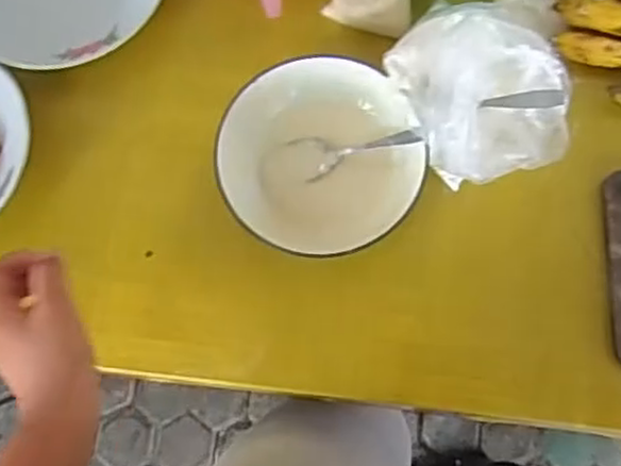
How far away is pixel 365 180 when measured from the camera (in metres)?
0.659

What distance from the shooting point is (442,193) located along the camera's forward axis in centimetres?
66.8

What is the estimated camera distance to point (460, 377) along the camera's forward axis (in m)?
0.625

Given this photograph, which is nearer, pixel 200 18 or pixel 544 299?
pixel 544 299

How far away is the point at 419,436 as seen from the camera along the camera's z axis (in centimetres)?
139.3

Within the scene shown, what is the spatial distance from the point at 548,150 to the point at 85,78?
1.348 feet

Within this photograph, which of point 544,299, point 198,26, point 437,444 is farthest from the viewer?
point 437,444

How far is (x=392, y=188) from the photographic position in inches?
25.78

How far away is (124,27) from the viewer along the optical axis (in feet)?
2.249

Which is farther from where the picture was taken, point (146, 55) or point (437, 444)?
point (437, 444)

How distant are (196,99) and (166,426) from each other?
0.869 meters

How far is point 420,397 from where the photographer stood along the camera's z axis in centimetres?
63.0

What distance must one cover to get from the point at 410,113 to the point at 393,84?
0.102ft

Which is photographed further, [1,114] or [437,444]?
[437,444]

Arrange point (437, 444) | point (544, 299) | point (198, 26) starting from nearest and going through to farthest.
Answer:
point (544, 299)
point (198, 26)
point (437, 444)

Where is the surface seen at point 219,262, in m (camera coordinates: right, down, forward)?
(-0.078, 0.024, 0.671)

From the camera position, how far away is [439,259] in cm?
65.3

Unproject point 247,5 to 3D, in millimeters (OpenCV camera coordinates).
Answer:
(-60, -216, 707)

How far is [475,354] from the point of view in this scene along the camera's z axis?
628 mm

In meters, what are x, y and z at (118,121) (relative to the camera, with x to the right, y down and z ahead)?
(-0.172, -0.101, 0.687)

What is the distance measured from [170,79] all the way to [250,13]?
9.8 centimetres

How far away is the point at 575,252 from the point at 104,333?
401 millimetres

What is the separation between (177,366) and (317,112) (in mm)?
244
